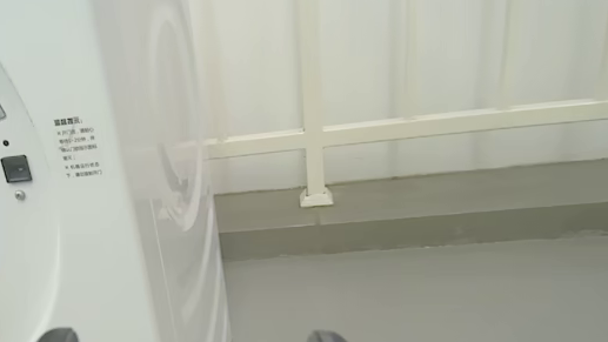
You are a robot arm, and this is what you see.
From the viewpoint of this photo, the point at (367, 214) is 1.37 meters away.
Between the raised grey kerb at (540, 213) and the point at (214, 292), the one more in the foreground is the point at (214, 292).
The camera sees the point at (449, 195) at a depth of 1.44 meters.
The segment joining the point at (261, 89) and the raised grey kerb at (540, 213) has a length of 0.66 meters.
